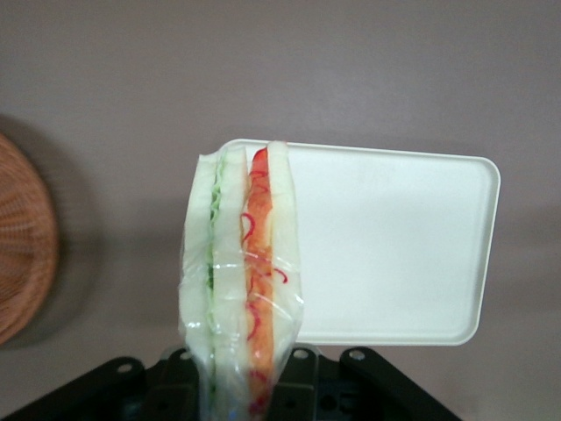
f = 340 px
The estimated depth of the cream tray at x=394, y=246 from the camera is 46 centimetres.
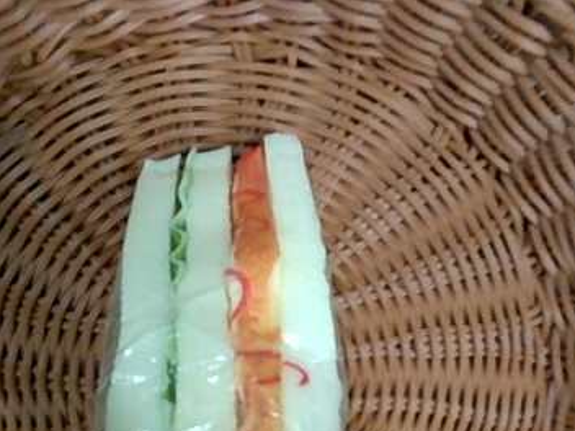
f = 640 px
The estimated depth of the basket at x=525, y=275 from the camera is 21 centimetres.
